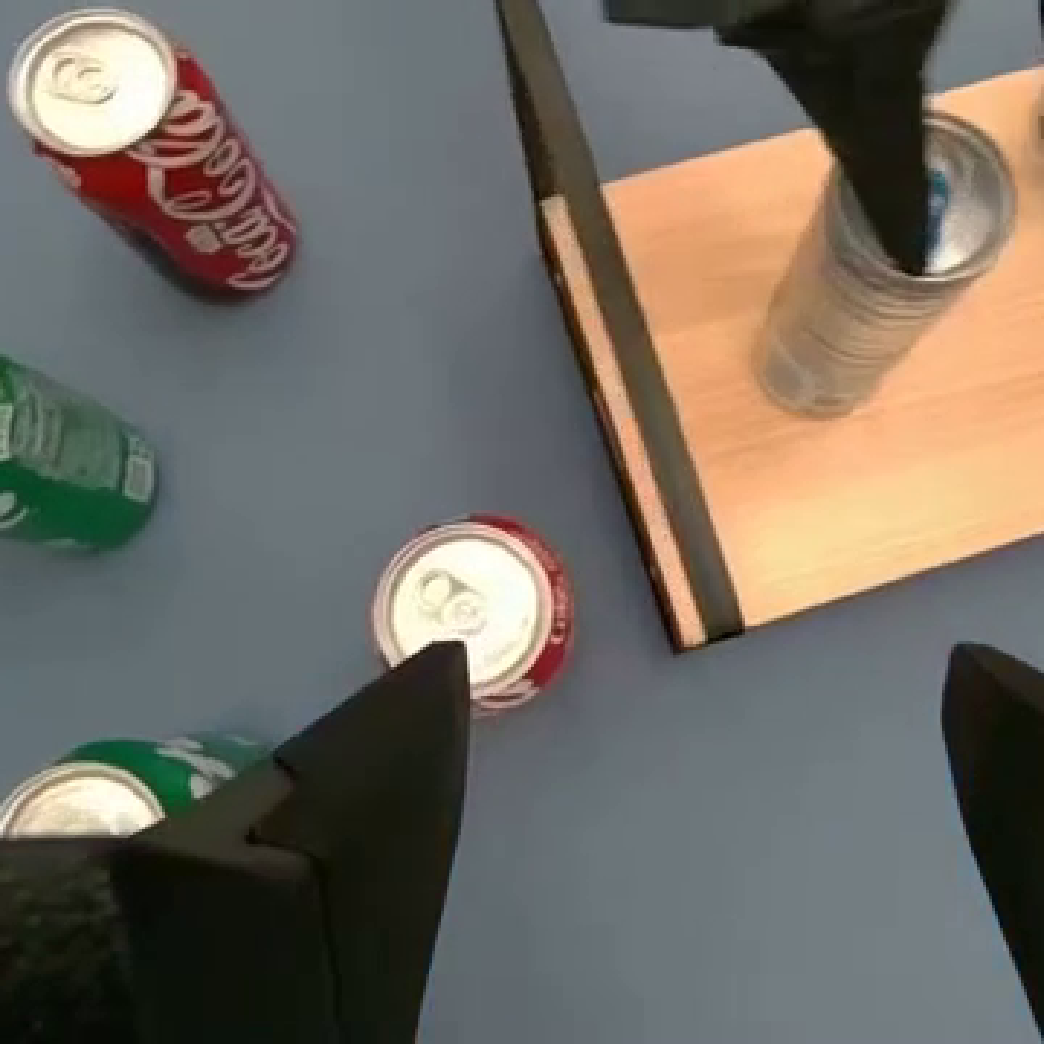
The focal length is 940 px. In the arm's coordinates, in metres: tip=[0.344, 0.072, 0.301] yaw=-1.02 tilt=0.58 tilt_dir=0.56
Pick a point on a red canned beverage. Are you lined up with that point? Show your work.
Red canned beverage: pixel (114, 100)
Spot straight below the gripper: (661, 725)
Offset right in the picture: about -0.189 m
Offset up in the picture: about 0.208 m
Picture right, in the arm's axes = (cos(yaw), sin(yaw)) = (cos(-1.02), sin(-1.02)) = (0.523, -0.852)
Picture up, in the arm's axes = (-sin(yaw), cos(yaw)) = (0.852, 0.523)
Move = offset right * picture right + offset up * picture up = -0.189 * (0.523, -0.852) + 0.208 * (0.852, 0.523) = (0.078, 0.270) m
Target = tip + move = (0.344, 0.072) + (0.078, 0.270) = (0.422, 0.342) m
Distance to move = sqrt(0.078^2 + 0.270^2) = 0.281 m
Lined up (within 0.02 m)? 0.281 >= 0.02, so no
